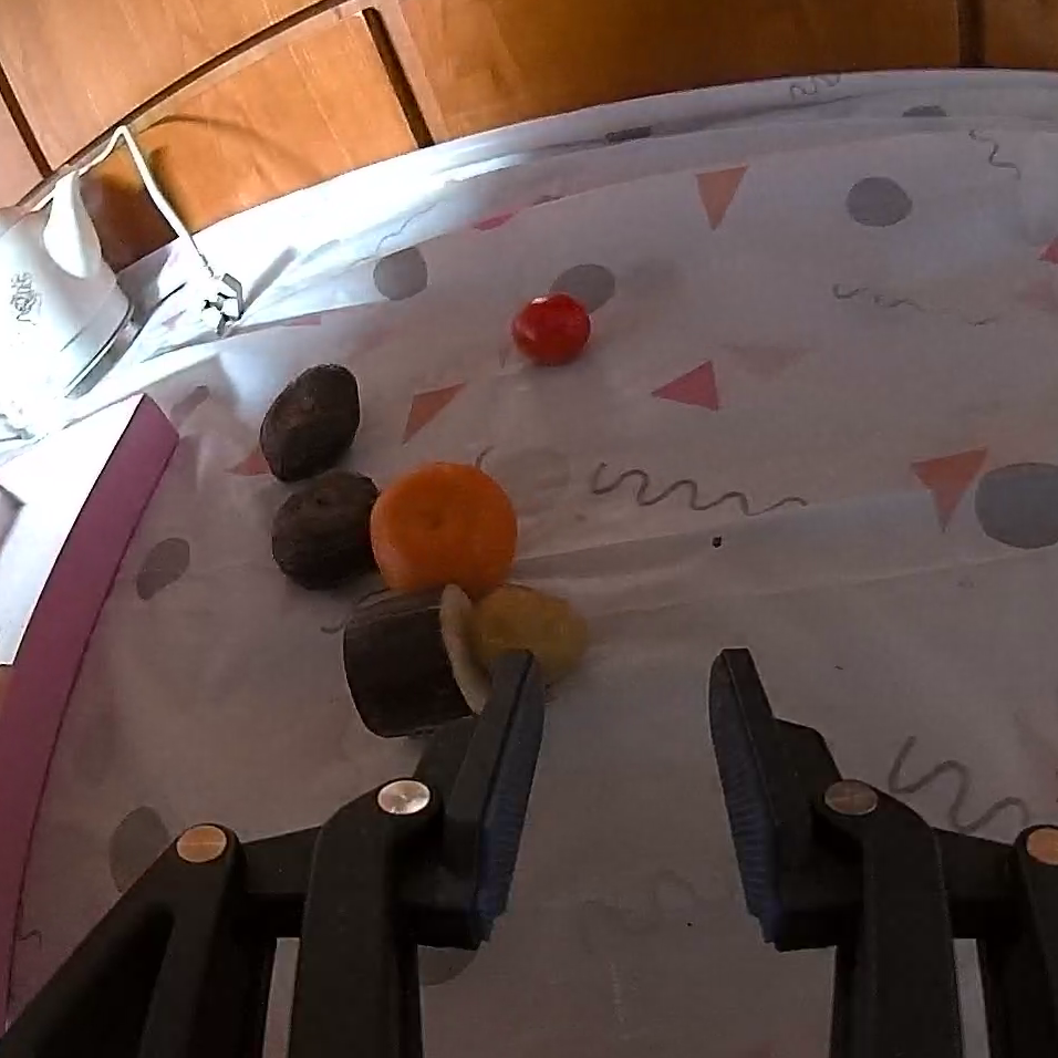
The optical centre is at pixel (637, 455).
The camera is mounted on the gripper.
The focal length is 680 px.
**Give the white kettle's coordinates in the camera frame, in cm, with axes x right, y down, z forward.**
(-41.3, -12.8, 37.3)

